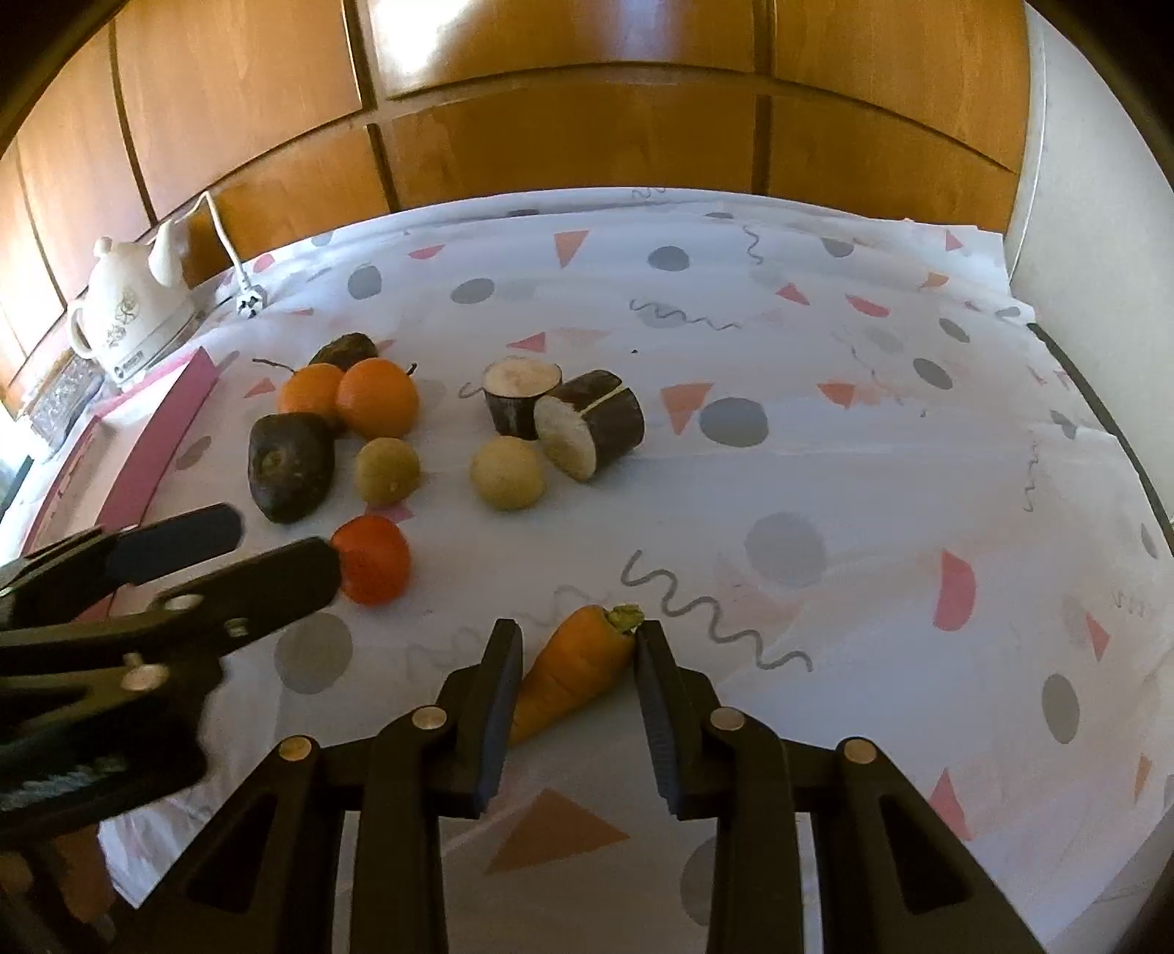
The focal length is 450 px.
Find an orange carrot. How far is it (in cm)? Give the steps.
Location: (580, 672)
Endpoints: (539, 653), (603, 695)
Size in pixels = √((603 - 539)² + (695 - 653)²) = 77 px
True size ≈ 2.0 cm
Distance = focal length × true size / size in pixels = 450 × 2.0 / 77 = 11.7 cm
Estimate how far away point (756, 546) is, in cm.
14.7
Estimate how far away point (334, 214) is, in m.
0.376
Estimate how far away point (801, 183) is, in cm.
33.9
